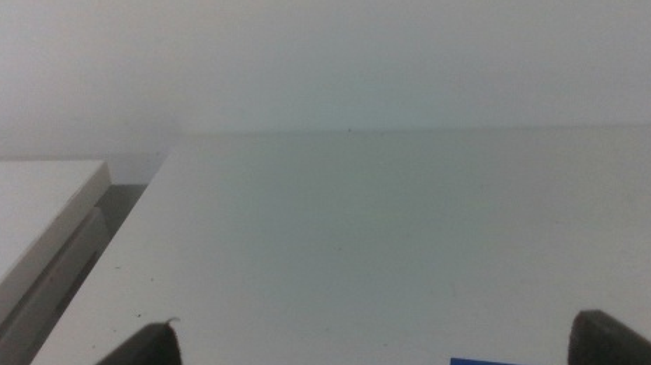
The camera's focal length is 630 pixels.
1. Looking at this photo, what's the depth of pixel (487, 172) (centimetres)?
54.1 centimetres
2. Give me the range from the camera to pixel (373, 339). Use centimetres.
36.9 centimetres
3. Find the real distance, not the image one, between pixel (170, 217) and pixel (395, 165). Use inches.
7.8 inches
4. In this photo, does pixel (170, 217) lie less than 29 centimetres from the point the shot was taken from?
no
